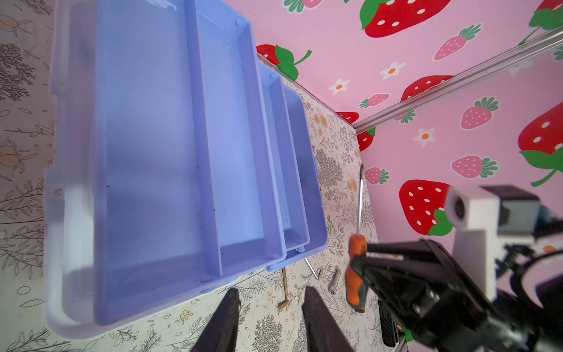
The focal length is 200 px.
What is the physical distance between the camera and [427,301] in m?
0.18

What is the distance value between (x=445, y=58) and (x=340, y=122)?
0.31m

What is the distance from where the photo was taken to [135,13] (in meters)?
0.14

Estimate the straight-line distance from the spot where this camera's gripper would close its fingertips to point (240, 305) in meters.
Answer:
0.21

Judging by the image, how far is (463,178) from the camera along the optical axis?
603 mm

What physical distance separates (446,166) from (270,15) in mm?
668

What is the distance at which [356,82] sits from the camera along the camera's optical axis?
1.966 feet

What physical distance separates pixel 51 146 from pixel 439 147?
2.928 feet

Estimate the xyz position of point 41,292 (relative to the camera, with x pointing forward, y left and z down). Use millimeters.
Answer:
(155, 185, 80)

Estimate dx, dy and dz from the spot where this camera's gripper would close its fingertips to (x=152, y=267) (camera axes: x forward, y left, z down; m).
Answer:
(0.024, 0.072, -0.005)

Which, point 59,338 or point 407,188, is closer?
point 59,338

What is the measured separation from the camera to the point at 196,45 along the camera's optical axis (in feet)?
0.52

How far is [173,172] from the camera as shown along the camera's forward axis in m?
0.14

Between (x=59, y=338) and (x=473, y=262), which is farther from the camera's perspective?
(x=473, y=262)

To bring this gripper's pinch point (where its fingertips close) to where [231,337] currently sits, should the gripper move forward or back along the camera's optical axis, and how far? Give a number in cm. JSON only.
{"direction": "back", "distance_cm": 1.9}

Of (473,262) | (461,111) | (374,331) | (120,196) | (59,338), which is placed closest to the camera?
(120,196)

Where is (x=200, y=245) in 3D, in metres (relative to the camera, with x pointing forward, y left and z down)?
(0.141, 0.052, 0.040)

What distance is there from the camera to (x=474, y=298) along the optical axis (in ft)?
0.54

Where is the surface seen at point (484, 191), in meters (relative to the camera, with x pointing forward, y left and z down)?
(0.165, -0.177, 0.005)

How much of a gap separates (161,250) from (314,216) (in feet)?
0.86

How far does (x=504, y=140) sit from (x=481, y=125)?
65 mm

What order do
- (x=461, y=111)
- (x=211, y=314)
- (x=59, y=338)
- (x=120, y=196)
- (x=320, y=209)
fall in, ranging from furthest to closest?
(x=461, y=111) > (x=320, y=209) > (x=211, y=314) > (x=59, y=338) > (x=120, y=196)

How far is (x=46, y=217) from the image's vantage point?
130mm

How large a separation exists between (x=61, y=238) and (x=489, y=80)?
968 mm

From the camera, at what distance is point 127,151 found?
0.399 ft

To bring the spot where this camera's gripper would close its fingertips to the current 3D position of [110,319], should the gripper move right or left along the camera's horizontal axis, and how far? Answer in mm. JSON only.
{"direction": "left", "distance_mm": 74}

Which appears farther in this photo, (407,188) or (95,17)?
(407,188)
